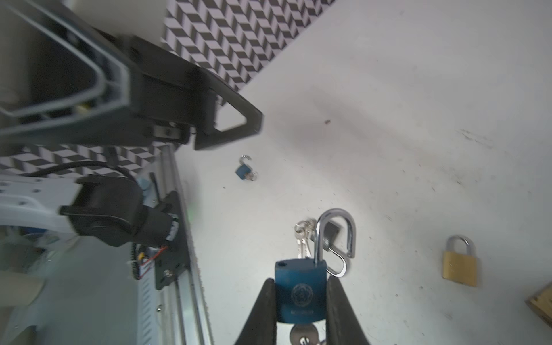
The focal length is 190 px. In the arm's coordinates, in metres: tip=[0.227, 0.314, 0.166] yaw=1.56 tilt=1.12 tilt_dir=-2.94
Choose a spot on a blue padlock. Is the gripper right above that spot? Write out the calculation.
Blue padlock: at (299, 295)
Where the gripper would land: (294, 292)
Error right in the picture ≈ 0.007 m
Error up in the picture ≈ -0.003 m
Picture right, in the arm's axes = (cos(yaw), sin(yaw)) = (cos(1.56), sin(1.56)) = (0.011, 1.000)
Picture up, in the arm's axes = (-sin(yaw), cos(yaw)) = (-1.000, 0.011)
Move = error right × picture right + error up × picture up = 0.007 × (0.011, 1.000) + (-0.003) × (-1.000, 0.011) = (0.003, 0.007) m
Goal = tip + move = (0.227, 0.314) + (0.003, 0.007) = (0.230, 0.321) m
Length of the move = √(0.003² + 0.007²) = 0.008 m
Lined up (within 0.02 m)? 0.008 < 0.02, so yes
